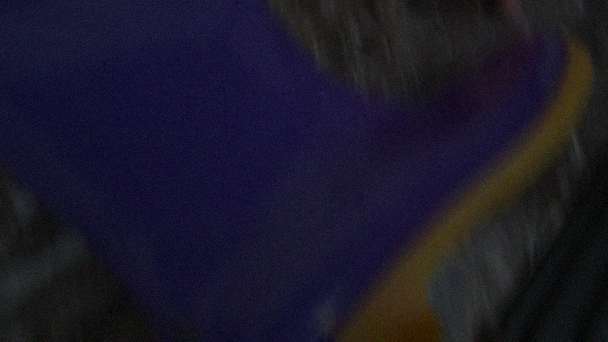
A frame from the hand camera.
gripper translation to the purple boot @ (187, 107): 7 cm to the left / 4 cm up / 9 cm forward
